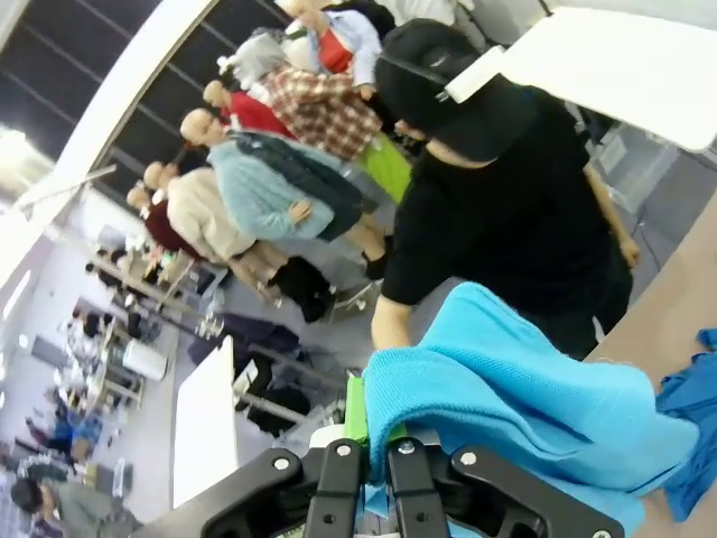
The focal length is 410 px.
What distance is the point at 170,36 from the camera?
456.0cm

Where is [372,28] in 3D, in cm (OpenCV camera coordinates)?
(5.8, -127.5, 189.2)

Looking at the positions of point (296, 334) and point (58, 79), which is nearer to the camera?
point (296, 334)

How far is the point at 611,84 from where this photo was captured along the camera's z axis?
112.8 centimetres

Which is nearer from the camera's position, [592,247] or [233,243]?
[592,247]

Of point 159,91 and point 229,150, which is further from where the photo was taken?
point 159,91

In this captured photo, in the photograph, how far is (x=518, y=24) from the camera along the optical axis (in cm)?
261.3

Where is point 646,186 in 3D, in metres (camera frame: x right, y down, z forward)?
(1.453, -0.423, 1.684)

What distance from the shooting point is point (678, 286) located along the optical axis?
2.346 feet

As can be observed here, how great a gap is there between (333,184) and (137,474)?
503.9 cm

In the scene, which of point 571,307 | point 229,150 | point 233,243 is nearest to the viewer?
point 571,307

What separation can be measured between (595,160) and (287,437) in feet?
8.612

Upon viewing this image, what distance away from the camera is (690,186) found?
155.0 centimetres

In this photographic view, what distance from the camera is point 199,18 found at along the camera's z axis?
4640 millimetres

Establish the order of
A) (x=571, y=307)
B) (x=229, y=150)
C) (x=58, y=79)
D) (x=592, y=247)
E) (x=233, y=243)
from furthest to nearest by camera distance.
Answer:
1. (x=58, y=79)
2. (x=233, y=243)
3. (x=229, y=150)
4. (x=571, y=307)
5. (x=592, y=247)

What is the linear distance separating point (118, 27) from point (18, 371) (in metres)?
5.677

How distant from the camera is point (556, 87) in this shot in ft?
4.348

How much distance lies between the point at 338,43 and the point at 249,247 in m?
1.572

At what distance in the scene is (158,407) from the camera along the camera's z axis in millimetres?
5041

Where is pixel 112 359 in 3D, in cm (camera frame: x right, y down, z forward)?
(-418.4, 150.2, 583.4)

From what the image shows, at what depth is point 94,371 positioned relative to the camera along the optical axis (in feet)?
18.898

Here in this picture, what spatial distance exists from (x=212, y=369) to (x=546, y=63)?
228.8 cm

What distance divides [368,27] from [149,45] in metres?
4.427
